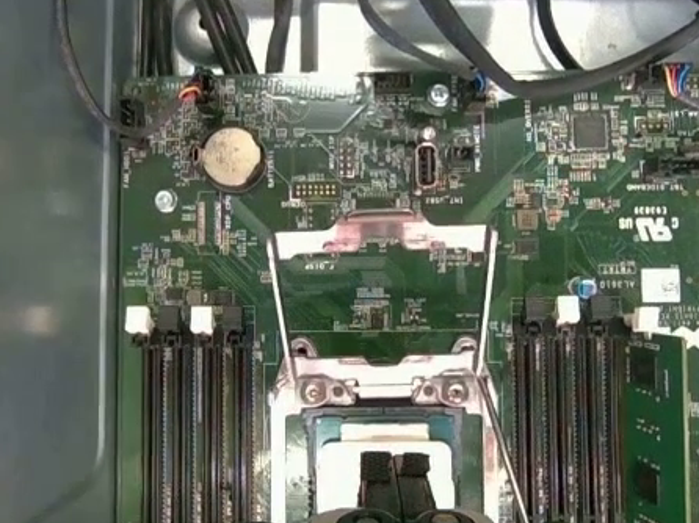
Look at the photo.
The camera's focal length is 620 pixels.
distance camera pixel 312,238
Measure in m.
Roughly 0.211 meters.

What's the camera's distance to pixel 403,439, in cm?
I'd estimate 20.3 centimeters.

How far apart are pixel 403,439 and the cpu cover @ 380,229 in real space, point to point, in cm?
About 6.9 centimeters, straight-line.

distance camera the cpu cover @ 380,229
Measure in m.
0.211 meters or so.

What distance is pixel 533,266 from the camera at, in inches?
It's about 8.3 inches away.

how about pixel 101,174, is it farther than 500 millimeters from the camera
No

